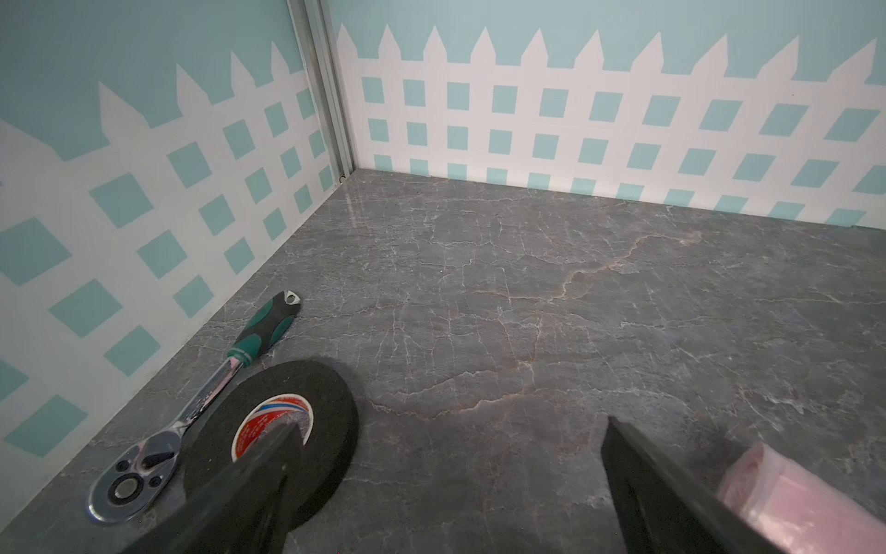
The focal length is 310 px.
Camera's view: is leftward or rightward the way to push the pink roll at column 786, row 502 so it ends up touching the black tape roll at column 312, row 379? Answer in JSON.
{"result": "leftward"}
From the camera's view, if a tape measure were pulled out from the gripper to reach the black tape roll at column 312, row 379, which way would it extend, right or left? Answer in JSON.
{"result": "left"}
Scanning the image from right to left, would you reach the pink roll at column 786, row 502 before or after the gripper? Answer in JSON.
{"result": "before"}
